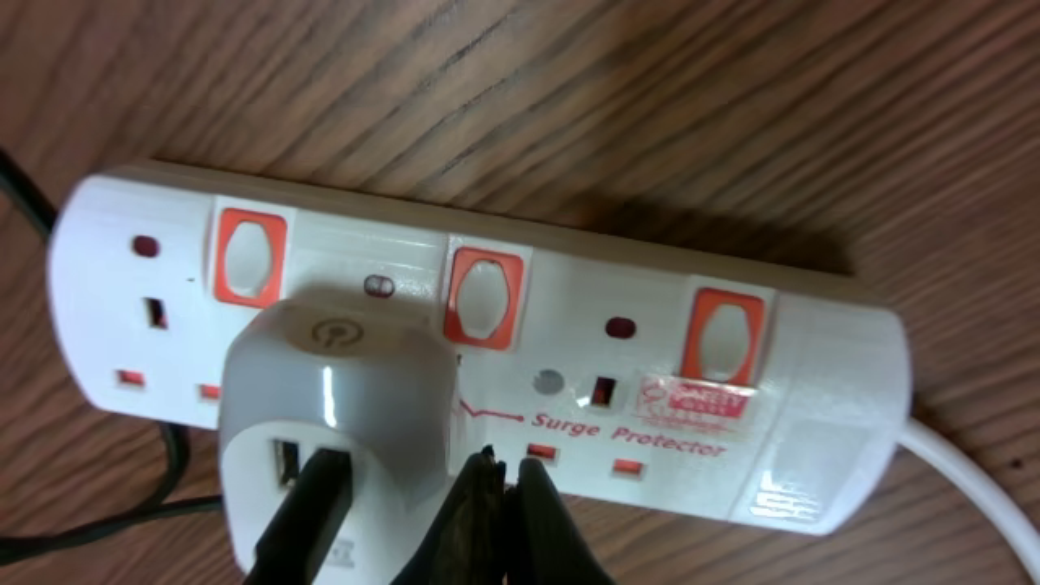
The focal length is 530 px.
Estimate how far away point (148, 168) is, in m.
0.13
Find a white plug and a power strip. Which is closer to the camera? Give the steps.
White plug: pixel (337, 374), depth ≈ 9.4 cm
Power strip: pixel (694, 374), depth ≈ 11.9 cm
Depths: 9.4 < 11.9
Closer: white plug
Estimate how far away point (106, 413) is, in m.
0.18
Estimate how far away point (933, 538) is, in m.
0.17
